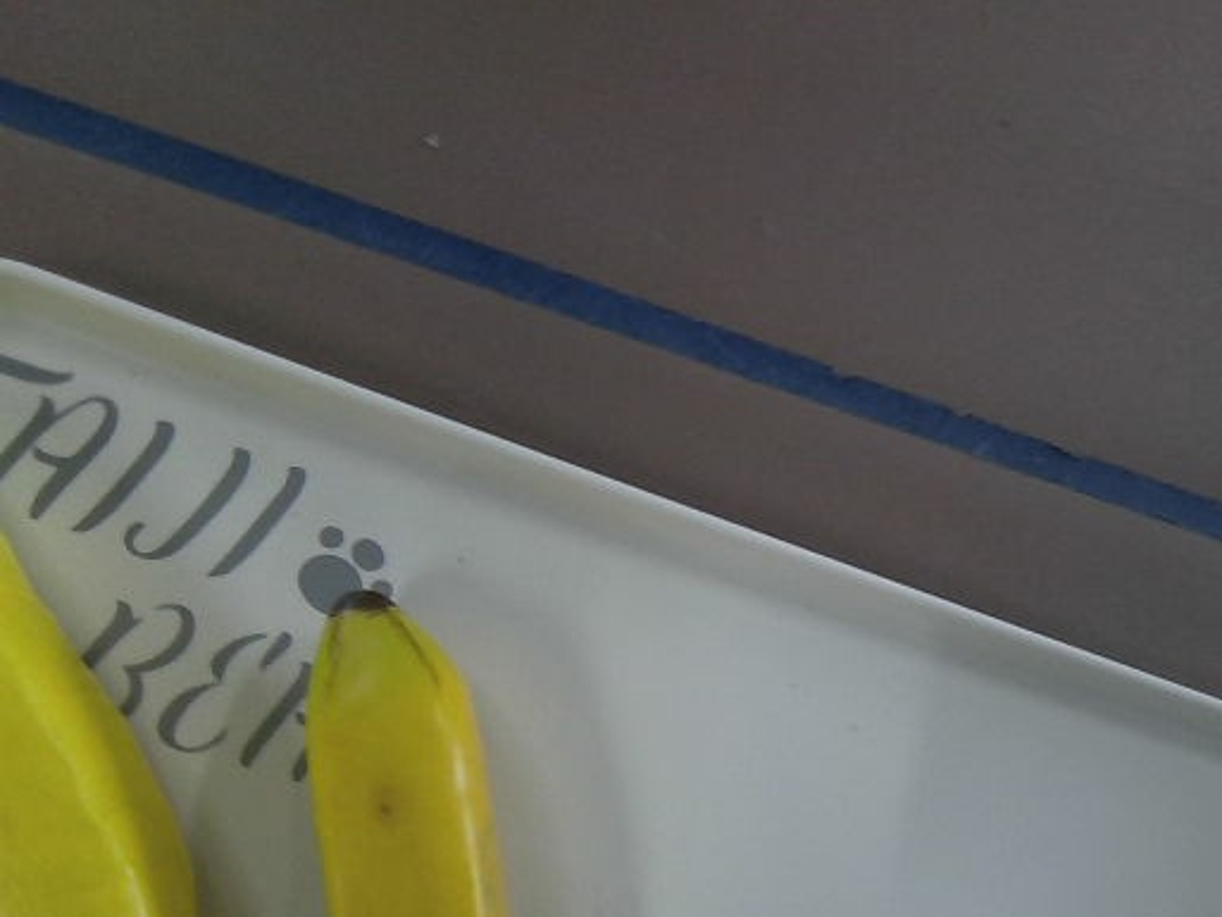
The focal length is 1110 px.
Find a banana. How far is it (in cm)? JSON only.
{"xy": [415, 889], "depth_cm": 21.2}
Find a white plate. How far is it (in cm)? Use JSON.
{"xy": [882, 865], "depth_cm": 26.5}
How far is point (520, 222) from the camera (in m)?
0.260
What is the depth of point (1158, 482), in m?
0.290
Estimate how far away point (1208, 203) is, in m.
0.300
